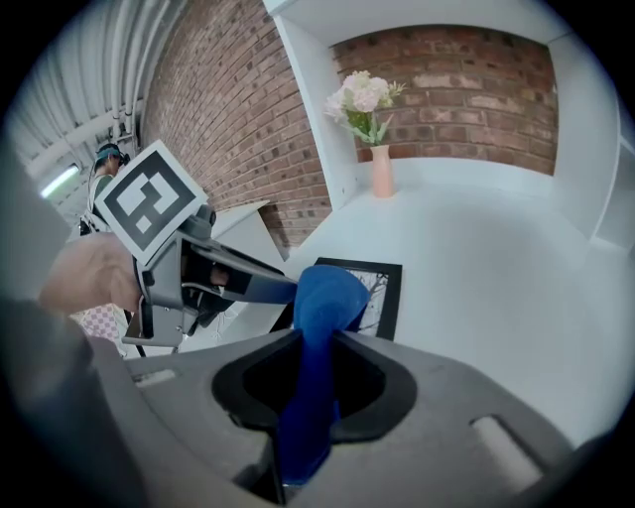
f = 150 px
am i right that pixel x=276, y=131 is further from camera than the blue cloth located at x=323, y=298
yes
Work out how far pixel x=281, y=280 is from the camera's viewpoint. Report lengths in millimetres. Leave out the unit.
138
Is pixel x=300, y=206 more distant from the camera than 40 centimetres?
yes
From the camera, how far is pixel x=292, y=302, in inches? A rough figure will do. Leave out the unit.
6
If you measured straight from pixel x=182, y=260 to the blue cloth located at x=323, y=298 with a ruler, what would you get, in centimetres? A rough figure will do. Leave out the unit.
11
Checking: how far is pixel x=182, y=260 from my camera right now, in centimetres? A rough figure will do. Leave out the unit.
9
